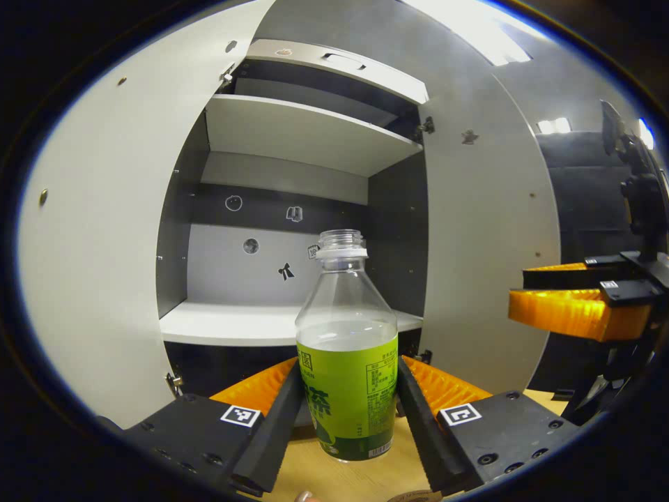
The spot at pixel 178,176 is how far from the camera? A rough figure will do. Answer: Its depth is about 11 in.
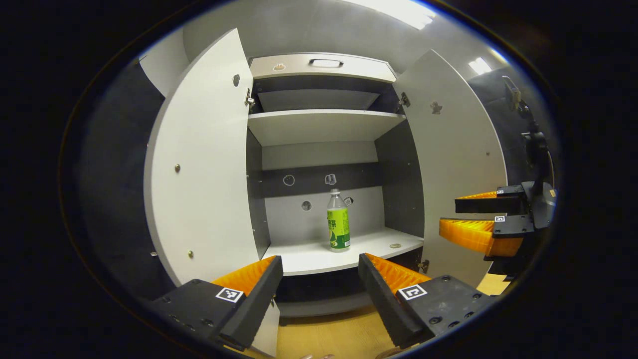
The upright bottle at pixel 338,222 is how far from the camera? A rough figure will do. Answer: Its depth is about 18 in.
